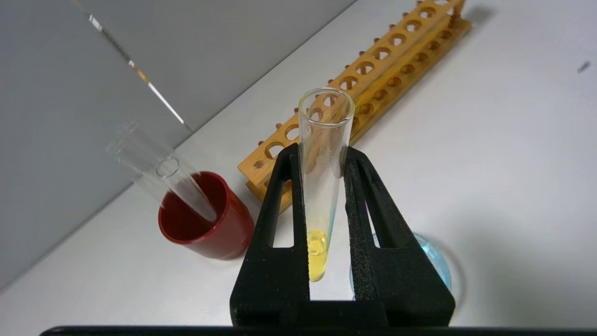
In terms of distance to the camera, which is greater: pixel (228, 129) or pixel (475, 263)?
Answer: pixel (228, 129)
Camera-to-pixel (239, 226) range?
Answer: about 335 mm
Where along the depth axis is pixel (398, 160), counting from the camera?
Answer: about 380 mm
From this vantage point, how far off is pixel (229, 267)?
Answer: about 365 mm
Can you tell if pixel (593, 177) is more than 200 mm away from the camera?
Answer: yes
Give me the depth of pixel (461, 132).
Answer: about 376 mm
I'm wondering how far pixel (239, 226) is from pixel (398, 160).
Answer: about 211 mm
